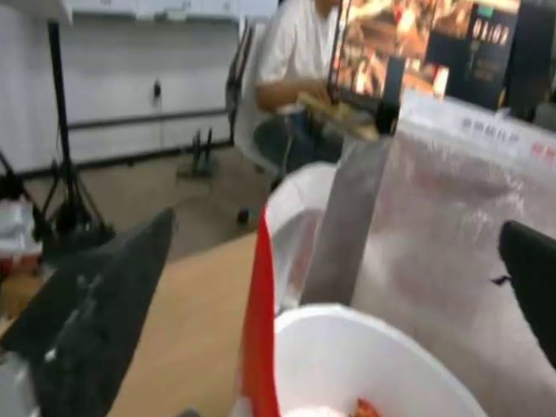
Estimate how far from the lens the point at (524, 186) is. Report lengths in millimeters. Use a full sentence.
The point at (524, 186) appears at a camera distance of 301 millimeters.
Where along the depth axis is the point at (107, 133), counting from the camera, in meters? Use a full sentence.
The camera sees the point at (107, 133) at a depth of 2.831 meters.
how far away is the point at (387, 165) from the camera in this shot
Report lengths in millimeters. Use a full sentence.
From where the picture was taken, the point at (387, 165) is about 367 millimeters away.
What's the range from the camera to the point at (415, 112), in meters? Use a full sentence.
From the lens, the point at (415, 112) is about 0.347 meters away.
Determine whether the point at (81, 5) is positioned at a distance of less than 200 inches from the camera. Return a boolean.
True
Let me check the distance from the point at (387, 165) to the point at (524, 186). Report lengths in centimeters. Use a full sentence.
The distance separating the point at (387, 165) and the point at (524, 186) is roughly 11.8 centimeters.
